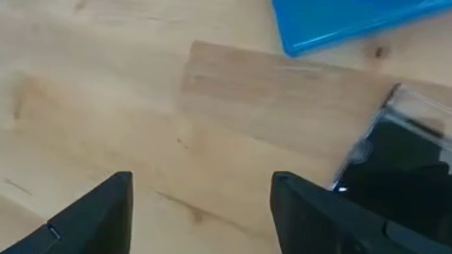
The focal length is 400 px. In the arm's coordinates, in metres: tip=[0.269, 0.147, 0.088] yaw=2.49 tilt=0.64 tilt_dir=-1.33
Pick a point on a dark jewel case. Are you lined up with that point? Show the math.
Dark jewel case: at (435, 195)
Where the gripper would land, going straight down: (301, 170)
Error right in the picture: about 0.057 m
Error up in the picture: about -0.008 m
Picture right, in the arm's axes = (cos(yaw), sin(yaw)) = (cos(2.49), sin(2.49)) = (-0.795, 0.606)
Picture up, in the arm's axes = (-sin(yaw), cos(yaw)) = (-0.606, -0.795)
Move = error right * picture right + error up * picture up = 0.057 * (-0.795, 0.606) + (-0.008) * (-0.606, -0.795) = (-0.040, 0.041) m
New position = tip + move = (0.269, 0.147) + (-0.040, 0.041) = (0.229, 0.188) m
Distance to move = sqrt((-0.040)^2 + 0.041^2) = 0.057 m
Lined up (within 0.02 m)? 0.057 >= 0.02, so no
